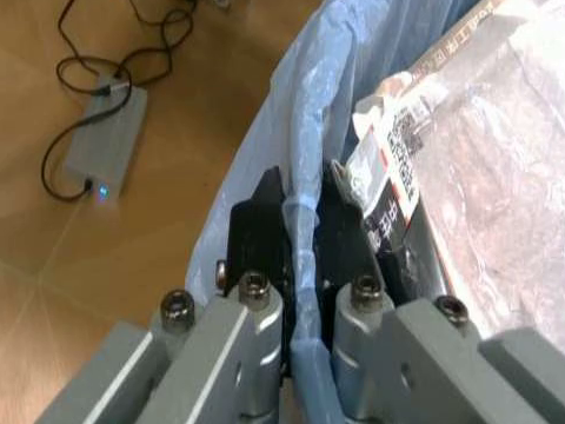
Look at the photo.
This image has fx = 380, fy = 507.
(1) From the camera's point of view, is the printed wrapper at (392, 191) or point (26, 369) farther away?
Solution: Point (26, 369)
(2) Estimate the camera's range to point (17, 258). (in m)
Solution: 0.790 m
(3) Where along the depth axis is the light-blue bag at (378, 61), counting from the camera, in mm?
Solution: 147 mm
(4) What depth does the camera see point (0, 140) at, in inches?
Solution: 34.5 in
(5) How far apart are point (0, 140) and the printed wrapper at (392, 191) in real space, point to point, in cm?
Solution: 103.6 cm
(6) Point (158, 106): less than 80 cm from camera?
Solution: Nope
